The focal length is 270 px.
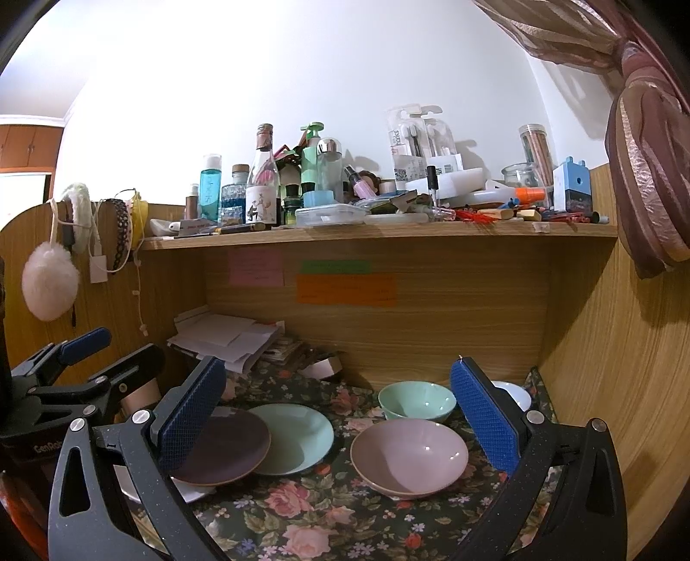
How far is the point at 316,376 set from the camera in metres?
0.490

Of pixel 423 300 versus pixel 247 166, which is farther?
pixel 423 300

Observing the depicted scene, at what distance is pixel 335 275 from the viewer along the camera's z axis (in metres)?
0.531

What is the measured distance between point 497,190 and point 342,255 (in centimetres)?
31.5

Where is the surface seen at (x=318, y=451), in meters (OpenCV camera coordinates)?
(-0.031, 0.260, 0.362)

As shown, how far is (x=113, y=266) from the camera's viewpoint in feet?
1.136

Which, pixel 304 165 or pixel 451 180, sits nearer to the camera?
pixel 451 180

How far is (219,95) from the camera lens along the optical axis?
54.5 cm

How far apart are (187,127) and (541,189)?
85.0 cm

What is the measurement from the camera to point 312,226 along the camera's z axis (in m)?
0.288

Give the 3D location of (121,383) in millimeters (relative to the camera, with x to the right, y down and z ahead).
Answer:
(-109, 49, 95)

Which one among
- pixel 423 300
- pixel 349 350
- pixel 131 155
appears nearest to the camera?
pixel 423 300

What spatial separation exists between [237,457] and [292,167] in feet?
1.661

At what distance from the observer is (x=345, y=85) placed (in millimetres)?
460

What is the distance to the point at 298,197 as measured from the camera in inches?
14.58

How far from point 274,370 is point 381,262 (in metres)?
0.285

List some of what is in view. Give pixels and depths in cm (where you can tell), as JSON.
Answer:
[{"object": "floral cloth", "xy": [302, 518]}, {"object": "pink bowl", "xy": [410, 458], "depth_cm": 33.1}]

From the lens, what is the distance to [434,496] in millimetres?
251
